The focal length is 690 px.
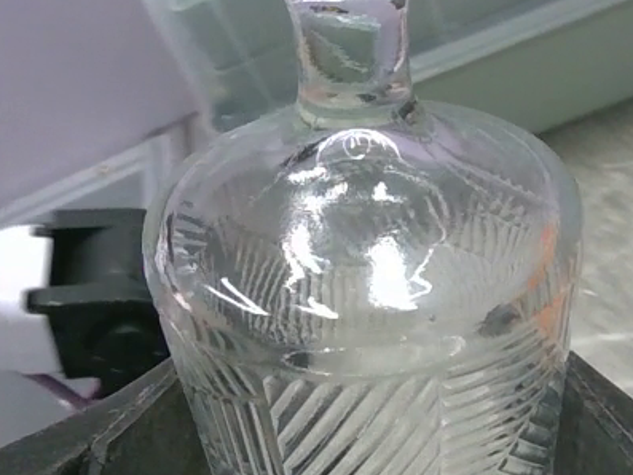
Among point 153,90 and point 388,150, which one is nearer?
point 388,150

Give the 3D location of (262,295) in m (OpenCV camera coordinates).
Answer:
(-0.007, 0.008, 0.099)

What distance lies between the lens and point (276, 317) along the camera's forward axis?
0.318 ft

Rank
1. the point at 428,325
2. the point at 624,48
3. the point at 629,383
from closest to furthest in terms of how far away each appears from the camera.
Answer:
the point at 428,325
the point at 629,383
the point at 624,48

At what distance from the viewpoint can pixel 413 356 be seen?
0.314 feet

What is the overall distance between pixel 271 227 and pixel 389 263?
0.018m

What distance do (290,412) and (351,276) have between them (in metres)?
0.023

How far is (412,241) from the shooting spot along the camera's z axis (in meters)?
0.099

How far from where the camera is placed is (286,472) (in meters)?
0.111

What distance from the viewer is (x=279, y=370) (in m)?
0.099

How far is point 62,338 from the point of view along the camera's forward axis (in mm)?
347

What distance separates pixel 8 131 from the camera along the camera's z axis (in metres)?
0.656

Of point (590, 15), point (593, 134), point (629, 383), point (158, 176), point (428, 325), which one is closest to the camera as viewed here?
point (428, 325)

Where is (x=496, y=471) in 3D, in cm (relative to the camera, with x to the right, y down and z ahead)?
(3.1, 4.0, 11.3)

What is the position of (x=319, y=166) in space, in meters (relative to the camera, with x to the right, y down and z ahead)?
(0.001, -0.011, 0.106)

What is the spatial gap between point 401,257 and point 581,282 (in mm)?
341

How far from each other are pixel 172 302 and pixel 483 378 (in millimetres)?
48

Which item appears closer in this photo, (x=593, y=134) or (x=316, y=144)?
(x=316, y=144)

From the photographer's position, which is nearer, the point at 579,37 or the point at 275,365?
the point at 275,365

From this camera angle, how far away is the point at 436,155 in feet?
0.343

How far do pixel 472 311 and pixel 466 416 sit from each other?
1.9cm

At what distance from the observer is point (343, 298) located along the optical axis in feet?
0.315

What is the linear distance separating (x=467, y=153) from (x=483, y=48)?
12.66 inches
